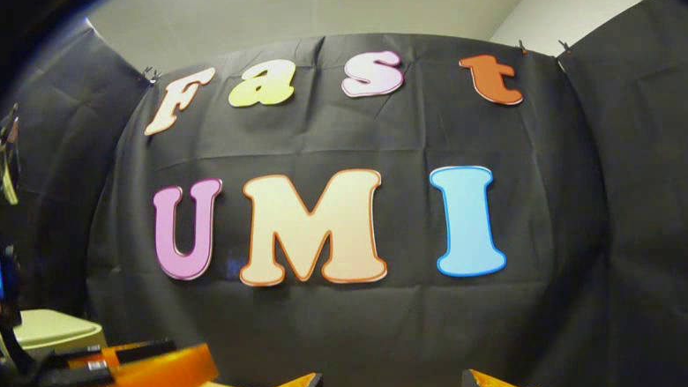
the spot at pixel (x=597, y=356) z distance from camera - 40 centimetres.
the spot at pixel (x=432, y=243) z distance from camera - 58 centimetres.
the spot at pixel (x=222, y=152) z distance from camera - 79 centimetres.
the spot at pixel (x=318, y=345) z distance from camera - 54 centimetres.
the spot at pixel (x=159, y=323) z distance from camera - 65 centimetres.
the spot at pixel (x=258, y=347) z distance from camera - 56 centimetres.
